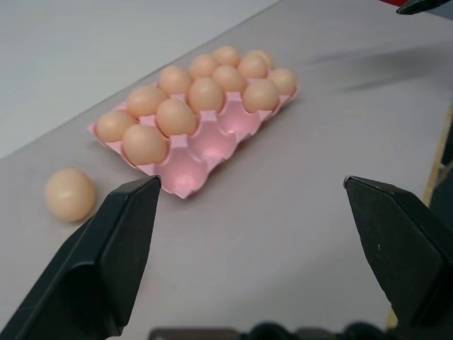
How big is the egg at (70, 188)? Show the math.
Physical span ≈ 4.4 cm
Endpoints: (70, 168), (70, 221)
Span in pixels = 221 - 168 = 53 px
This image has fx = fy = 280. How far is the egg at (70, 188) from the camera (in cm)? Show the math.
Distance from the camera = focal length · physical span / span in pixels = 280 · 4.4 / 53 = 23.2 cm
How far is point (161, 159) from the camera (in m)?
0.262
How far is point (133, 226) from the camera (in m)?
0.074
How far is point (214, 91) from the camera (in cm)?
30.1
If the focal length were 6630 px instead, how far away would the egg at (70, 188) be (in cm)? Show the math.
Distance from the camera = focal length · physical span / span in pixels = 6630 · 4.4 / 53 = 550.4 cm
